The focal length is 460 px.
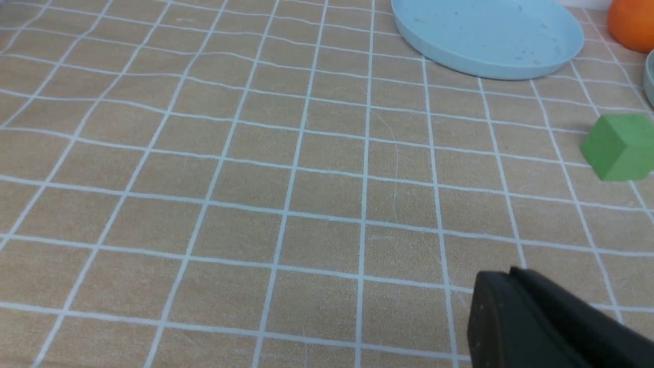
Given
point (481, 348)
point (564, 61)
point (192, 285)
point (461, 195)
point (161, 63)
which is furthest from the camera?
point (564, 61)

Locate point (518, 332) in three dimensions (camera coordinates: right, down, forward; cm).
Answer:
(3.4, 2.6, 8.4)

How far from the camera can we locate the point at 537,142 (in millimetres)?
356

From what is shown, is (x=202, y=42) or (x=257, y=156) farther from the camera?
(x=202, y=42)

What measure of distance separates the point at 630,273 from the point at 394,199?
14.7cm

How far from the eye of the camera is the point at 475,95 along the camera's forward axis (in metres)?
0.390

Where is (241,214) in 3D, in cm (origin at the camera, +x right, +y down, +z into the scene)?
(-5.3, 1.5, 27.8)

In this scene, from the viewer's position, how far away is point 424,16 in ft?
1.538

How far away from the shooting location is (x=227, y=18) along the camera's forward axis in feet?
1.407

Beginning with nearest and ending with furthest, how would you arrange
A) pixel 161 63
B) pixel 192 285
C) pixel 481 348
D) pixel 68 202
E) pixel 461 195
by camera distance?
pixel 481 348, pixel 192 285, pixel 68 202, pixel 461 195, pixel 161 63

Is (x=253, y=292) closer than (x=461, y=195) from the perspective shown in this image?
Yes

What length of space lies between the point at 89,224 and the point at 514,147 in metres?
0.293

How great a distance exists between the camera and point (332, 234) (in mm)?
276

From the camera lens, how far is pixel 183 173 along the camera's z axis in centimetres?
29.5

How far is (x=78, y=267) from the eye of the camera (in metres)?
0.243

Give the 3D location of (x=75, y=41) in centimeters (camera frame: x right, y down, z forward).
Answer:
(-20.6, -12.0, 37.7)

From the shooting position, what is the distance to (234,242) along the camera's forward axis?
26.4 centimetres

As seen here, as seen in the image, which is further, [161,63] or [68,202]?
[161,63]

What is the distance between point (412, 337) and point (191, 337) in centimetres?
11.0

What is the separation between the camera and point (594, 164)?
340mm

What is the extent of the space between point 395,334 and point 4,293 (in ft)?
0.645

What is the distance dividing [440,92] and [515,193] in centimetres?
11.5

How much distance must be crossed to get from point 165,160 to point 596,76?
0.387 m
